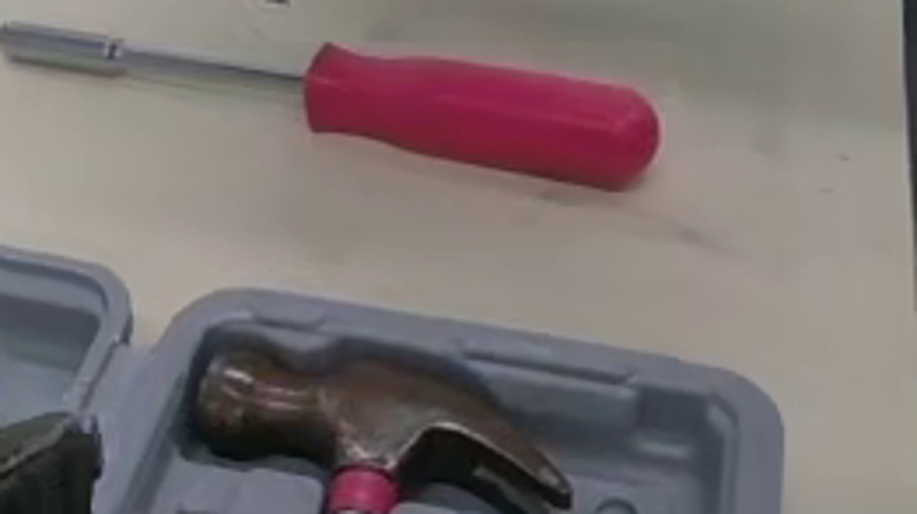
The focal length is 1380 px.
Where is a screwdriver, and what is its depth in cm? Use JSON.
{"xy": [551, 127], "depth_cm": 32.7}
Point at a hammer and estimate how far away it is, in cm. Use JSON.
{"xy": [397, 428], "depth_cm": 25.1}
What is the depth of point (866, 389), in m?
0.29
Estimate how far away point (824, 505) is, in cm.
26.7
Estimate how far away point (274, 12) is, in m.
0.38
